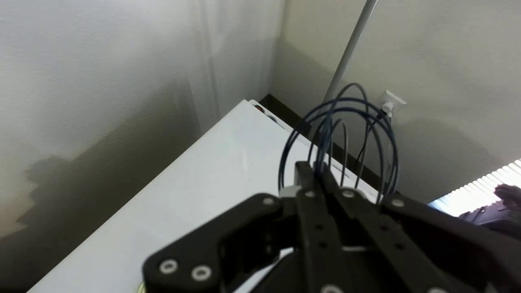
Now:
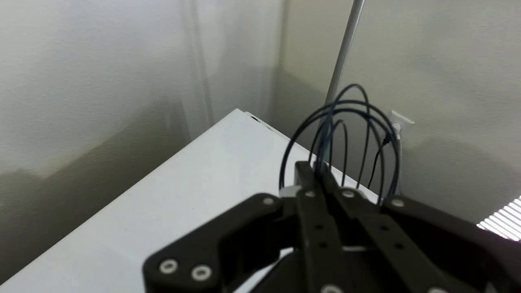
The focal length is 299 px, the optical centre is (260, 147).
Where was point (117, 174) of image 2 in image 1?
[132, 150]
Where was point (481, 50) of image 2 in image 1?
[473, 47]
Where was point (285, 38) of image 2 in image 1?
[288, 10]
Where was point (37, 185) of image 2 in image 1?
[66, 166]
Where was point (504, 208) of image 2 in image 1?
[478, 180]
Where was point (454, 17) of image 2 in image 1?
[453, 13]
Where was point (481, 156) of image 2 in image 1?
[462, 138]
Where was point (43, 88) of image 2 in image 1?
[68, 87]
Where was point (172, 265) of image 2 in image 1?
on the gripper
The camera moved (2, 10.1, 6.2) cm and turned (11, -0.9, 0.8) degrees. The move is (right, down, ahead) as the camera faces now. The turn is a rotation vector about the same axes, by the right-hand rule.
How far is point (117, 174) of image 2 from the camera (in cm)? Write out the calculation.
Same point in image 1: (132, 150)
Lens distortion: small
With the camera's turn undone = (132, 150) rotated by (-11, 0.9, -0.8) degrees = (135, 210)
Shift in y = 210 - 174 = 36 px
Pixels from centre = 210 - 147 = 63 px
Depth = (focal length * move down - pixels from centre * move ahead) / shift = (299 * 10.1 - 63 * 6.2) / 36 = (3019.9 - 390.6) / 36 = 2629.3 / 36 = 73.0 cm
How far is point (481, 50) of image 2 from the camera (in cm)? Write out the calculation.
Same point in image 1: (473, 47)
Lens distortion: small
With the camera's turn undone = (473, 47) rotated by (-11, 0.9, -0.8) degrees = (469, 104)
Shift in y = 104 - 50 = 54 px
Pixels from centre = 104 - 147 = -43 px
Depth = (focal length * move down - pixels from centre * move ahead) / shift = (299 * 10.1 - (-43) * 6.2) / 54 = (3019.9 - (-266.6)) / 54 = 3286.5 / 54 = 60.9 cm
